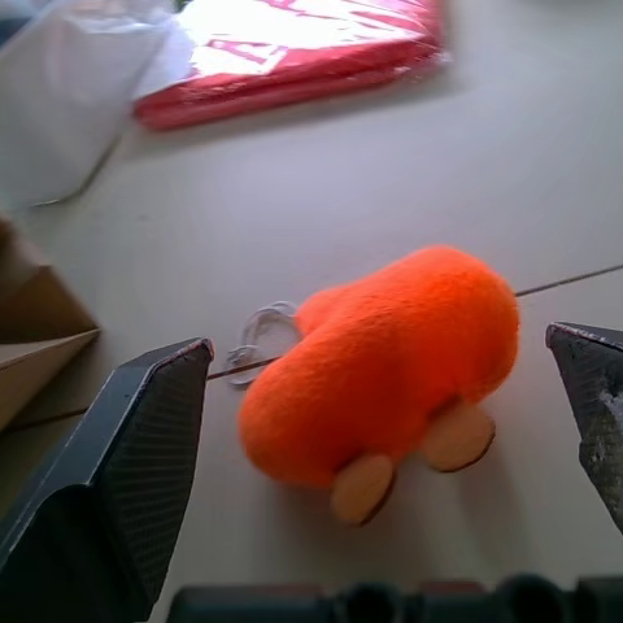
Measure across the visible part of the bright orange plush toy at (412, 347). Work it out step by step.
Real size ≈ 8.5 cm
Edges: (326, 488), (469, 256)
Apparent size = sqrt((469 - 326)^2 + (488 - 256)^2) = 273 px
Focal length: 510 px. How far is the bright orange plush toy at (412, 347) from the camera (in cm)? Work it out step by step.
Depth = focal length * real size / apparent size = 510 * 8.5 / 273 = 15.9 cm
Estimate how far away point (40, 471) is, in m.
0.061
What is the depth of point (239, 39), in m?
0.383
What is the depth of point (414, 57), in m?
0.332
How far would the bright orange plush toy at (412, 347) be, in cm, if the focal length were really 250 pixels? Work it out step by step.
Depth = focal length * real size / apparent size = 250 * 8.5 / 273 = 7.8 cm
